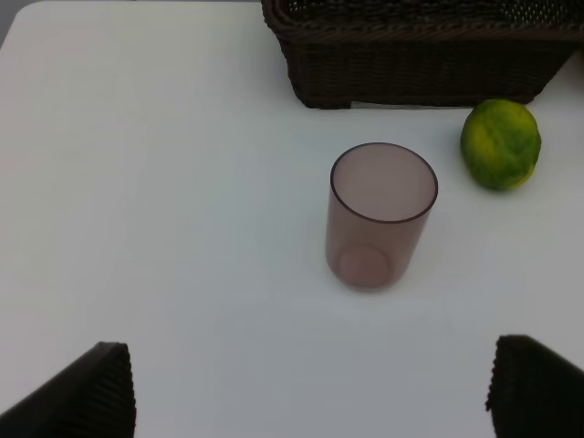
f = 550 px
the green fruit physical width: 6.1 centimetres
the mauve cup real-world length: 10.4 centimetres
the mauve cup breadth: 6.1 centimetres
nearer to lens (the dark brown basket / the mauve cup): the mauve cup
